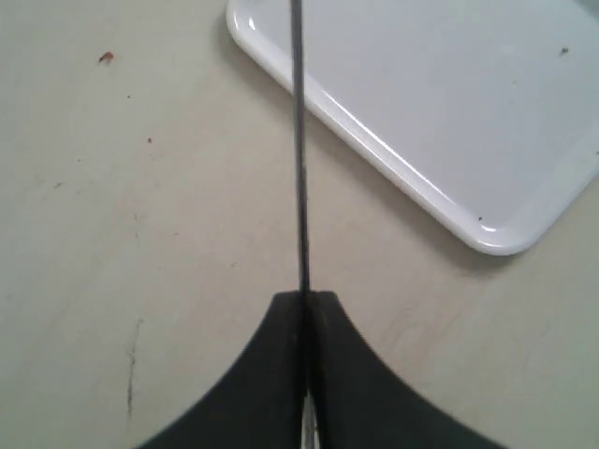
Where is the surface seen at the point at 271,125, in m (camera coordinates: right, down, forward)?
(-0.018, -0.054, 0.317)

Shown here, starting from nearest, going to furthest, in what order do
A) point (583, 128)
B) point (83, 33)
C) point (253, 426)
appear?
point (253, 426) → point (583, 128) → point (83, 33)

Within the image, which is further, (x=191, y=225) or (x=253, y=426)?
(x=191, y=225)

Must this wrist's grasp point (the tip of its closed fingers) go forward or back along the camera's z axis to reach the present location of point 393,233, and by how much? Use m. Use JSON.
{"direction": "forward", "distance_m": 0.186}

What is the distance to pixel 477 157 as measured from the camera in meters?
0.304

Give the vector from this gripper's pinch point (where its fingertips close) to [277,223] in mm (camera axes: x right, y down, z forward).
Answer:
(-15, -19, 192)

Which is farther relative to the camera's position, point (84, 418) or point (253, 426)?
point (84, 418)

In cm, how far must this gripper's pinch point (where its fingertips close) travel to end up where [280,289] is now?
19.0

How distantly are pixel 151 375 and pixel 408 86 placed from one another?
10.19 inches

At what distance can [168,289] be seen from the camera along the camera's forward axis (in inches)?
12.33

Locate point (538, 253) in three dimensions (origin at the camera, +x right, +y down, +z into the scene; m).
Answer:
(0.154, 0.032, 0.298)

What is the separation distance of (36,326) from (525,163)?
0.345 meters

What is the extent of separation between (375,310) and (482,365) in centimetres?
7.4

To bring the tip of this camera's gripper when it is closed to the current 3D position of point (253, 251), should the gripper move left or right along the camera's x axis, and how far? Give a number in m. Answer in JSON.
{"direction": "left", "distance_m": 0.032}

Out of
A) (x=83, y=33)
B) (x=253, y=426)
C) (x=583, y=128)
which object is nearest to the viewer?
(x=253, y=426)

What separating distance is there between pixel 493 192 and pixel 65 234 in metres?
0.291

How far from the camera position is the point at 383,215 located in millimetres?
307

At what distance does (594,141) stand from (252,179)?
8.78 inches

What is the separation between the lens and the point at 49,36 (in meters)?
0.334

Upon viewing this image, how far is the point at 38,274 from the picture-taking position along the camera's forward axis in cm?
32.1

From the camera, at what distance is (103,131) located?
32.5 cm

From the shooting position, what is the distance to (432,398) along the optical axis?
295mm

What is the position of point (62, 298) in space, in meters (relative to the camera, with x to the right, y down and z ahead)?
(-0.161, 0.065, 0.318)

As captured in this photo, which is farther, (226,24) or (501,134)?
(226,24)

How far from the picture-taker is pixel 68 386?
31.3 cm

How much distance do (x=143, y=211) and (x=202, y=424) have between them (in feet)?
0.891

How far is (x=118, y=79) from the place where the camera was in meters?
0.327
